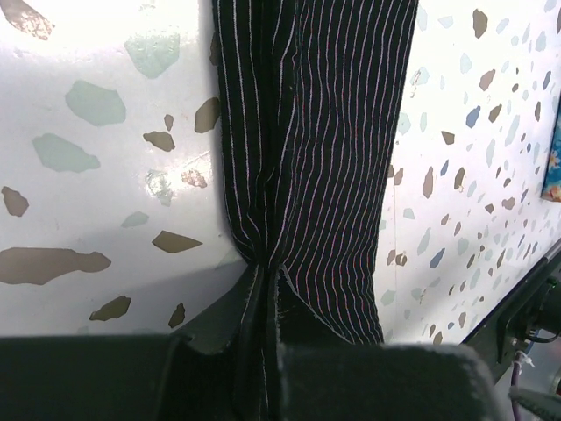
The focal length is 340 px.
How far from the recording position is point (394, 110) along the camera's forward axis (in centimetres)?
17.3

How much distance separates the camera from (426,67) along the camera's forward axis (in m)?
0.19

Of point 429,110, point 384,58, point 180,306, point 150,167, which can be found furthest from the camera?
point 429,110

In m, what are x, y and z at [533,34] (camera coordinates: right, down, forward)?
(0.184, -0.133, 0.252)

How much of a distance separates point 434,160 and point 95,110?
7.50 inches

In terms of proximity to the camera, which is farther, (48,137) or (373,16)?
(373,16)

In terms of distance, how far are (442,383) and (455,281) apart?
28.7 centimetres

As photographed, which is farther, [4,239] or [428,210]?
[428,210]

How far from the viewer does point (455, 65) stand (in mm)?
203

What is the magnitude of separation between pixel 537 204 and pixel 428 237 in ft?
0.69

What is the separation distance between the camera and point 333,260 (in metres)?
0.17

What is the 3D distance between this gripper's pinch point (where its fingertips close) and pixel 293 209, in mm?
29

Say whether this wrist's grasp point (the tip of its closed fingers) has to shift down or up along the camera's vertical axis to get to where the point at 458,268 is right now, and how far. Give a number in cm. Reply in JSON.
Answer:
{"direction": "down", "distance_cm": 2.2}

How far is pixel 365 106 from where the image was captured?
161mm

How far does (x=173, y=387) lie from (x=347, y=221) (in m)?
0.15

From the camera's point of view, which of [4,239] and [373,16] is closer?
[4,239]

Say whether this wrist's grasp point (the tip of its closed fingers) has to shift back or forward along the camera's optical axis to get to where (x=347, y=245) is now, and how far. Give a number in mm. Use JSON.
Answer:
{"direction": "forward", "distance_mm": 30}

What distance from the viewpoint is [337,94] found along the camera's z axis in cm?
15.0

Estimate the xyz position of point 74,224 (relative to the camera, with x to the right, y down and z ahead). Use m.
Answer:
(-0.065, 0.004, 0.104)

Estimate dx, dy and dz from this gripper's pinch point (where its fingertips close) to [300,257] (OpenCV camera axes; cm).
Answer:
(1.5, -0.4, 1.2)

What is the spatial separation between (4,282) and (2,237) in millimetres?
14

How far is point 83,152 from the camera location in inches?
3.97

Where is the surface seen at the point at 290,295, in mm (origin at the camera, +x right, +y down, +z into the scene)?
(1, 25, 103)

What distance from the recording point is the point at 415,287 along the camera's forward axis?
0.24 m

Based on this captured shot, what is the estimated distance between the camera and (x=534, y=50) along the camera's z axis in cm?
26.0

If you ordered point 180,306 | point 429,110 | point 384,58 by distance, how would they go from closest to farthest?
point 180,306, point 384,58, point 429,110

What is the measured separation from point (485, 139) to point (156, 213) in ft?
0.78
